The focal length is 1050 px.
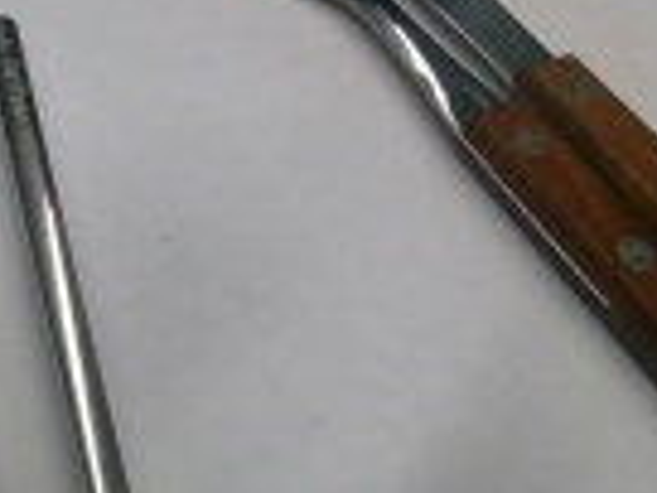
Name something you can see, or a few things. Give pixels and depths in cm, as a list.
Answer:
- steel chopsticks (84, 379): 15.2 cm

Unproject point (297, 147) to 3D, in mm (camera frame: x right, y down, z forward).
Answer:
(-6, -18, 189)

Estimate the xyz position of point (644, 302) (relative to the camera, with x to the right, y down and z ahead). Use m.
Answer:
(0.049, 0.008, 0.169)

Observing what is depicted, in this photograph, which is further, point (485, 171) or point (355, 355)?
point (485, 171)

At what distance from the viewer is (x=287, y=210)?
18.0 cm

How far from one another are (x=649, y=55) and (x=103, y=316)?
0.129 meters

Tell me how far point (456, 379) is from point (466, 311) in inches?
0.51

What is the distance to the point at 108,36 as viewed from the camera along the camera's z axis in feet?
0.647

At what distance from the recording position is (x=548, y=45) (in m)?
0.218

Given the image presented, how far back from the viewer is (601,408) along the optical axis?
16.8cm

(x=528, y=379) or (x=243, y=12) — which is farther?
(x=243, y=12)

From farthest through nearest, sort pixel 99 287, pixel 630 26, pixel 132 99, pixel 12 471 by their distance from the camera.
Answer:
pixel 630 26, pixel 132 99, pixel 99 287, pixel 12 471

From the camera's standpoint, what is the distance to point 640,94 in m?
0.214

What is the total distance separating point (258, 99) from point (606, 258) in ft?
0.223

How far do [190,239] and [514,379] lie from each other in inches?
2.22

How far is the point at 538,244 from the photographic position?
18.5cm

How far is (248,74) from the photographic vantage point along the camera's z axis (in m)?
0.197

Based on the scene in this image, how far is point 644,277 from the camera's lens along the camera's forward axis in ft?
0.563
